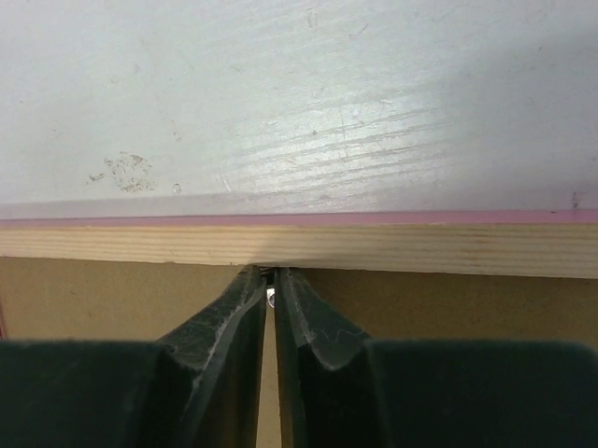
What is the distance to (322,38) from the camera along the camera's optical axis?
14.0cm

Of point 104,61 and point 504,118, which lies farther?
point 104,61

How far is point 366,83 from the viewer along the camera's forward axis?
13.8cm

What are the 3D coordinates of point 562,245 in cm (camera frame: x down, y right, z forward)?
(0.6, 7.4, 11.7)

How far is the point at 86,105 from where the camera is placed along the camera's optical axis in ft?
0.598

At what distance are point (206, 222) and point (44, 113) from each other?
0.109 m

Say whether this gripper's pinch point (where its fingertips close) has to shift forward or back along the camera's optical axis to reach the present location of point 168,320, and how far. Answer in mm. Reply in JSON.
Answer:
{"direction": "forward", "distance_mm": 28}

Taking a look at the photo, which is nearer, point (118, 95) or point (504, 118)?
point (504, 118)

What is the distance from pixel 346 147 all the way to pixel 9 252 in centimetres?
17.1

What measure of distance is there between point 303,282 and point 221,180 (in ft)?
0.207

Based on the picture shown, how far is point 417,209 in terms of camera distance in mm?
140

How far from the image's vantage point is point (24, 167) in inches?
8.07

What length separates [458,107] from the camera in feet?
0.425

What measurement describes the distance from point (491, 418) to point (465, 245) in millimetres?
102

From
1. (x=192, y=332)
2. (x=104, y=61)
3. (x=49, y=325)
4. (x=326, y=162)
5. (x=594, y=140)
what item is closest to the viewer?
(x=192, y=332)

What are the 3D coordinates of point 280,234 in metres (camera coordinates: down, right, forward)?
(0.004, -0.007, 0.145)

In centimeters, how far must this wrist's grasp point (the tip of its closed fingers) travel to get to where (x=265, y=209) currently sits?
2.6

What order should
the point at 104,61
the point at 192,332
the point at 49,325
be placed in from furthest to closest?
the point at 49,325, the point at 104,61, the point at 192,332

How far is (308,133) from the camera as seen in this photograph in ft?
0.486

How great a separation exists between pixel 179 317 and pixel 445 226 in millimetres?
116

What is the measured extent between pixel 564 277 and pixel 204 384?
0.356ft

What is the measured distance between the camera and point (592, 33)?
11.5 centimetres

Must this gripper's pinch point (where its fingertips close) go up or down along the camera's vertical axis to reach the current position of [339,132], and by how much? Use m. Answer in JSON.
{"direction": "up", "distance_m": 0.050}

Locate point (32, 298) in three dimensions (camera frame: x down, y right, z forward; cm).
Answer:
(3.9, -13.9, 20.3)

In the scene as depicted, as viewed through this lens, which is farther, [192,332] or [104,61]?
[104,61]

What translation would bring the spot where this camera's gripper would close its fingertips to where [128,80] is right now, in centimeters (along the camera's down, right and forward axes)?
(-8.0, -6.3, 2.2)

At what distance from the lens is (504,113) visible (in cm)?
12.5
